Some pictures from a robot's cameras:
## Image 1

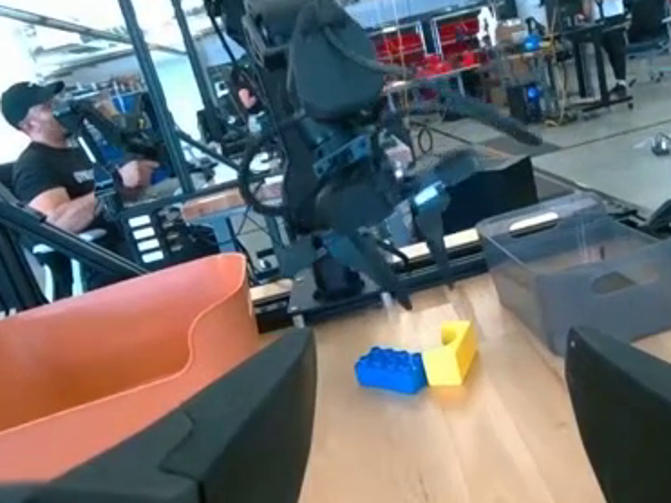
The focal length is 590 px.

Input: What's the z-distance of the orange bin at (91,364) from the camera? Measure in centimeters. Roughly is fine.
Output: 63 cm
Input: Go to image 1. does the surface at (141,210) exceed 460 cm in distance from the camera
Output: no
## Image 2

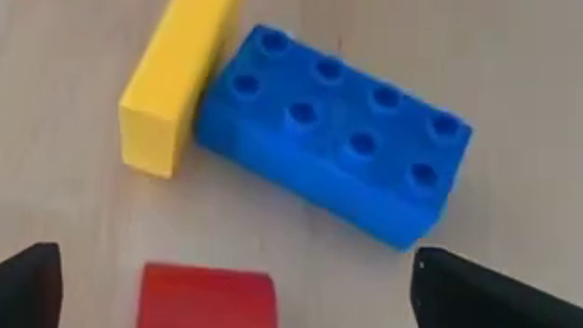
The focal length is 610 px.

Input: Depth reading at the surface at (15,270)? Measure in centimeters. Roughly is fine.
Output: 9 cm
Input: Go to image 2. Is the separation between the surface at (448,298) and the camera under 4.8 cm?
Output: no
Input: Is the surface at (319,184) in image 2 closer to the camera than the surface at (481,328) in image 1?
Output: yes
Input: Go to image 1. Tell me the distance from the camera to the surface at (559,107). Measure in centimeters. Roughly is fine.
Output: 521 cm
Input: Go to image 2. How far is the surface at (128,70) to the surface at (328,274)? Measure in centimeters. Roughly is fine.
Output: 8 cm
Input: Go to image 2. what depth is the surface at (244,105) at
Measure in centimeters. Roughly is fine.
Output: 16 cm
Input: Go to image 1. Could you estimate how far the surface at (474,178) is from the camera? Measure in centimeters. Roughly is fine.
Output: 247 cm
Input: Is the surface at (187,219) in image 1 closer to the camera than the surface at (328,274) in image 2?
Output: no
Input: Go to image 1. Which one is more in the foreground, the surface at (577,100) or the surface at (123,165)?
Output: the surface at (123,165)
